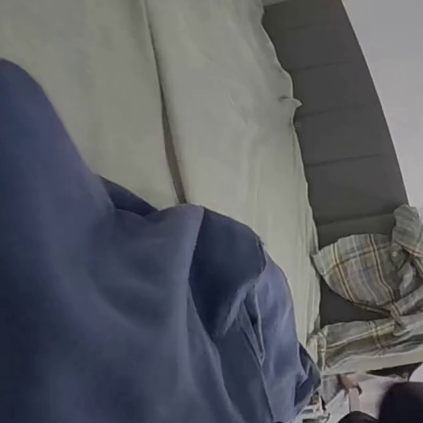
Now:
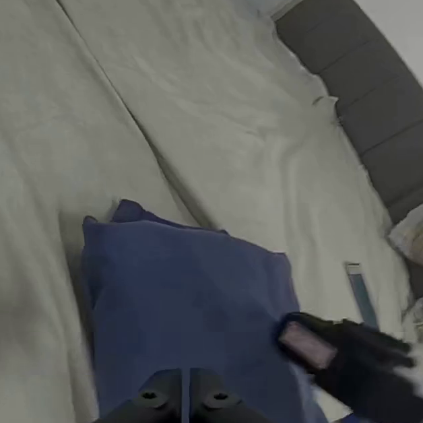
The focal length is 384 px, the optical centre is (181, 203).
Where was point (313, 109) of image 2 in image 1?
[278, 105]
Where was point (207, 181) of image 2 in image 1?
[198, 149]
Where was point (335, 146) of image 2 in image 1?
[289, 150]
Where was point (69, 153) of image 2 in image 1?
[73, 49]
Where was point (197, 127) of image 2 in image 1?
[199, 81]
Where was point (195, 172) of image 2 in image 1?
[191, 133]
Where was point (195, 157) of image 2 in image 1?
[193, 116]
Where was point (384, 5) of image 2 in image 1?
[369, 33]
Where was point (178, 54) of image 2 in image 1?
out of view
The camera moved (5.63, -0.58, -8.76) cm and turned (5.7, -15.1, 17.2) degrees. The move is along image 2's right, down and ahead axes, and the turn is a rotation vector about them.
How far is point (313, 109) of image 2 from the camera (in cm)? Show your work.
In image 1: (278, 105)
Lens distortion: too large to triangulate
Estimated depth ≈ 90.1 cm
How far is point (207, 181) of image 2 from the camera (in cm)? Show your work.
In image 1: (198, 149)
Lens distortion: small
Corrected for the turn = (198, 149) rotated by (-5.7, 15.1, -17.2) degrees = (289, 168)
Shift in x = 289 - 207 = 82 px
Pixels from centre = 289 - 181 = 108 px
Depth = (focal length × move right - pixels from centre × move ahead) / shift = (384 × 5.63 - 108 × (-8.76)) / 82 = (2161.92 - (-946.08)) / 82 = 3108 / 82 = 37.9 cm
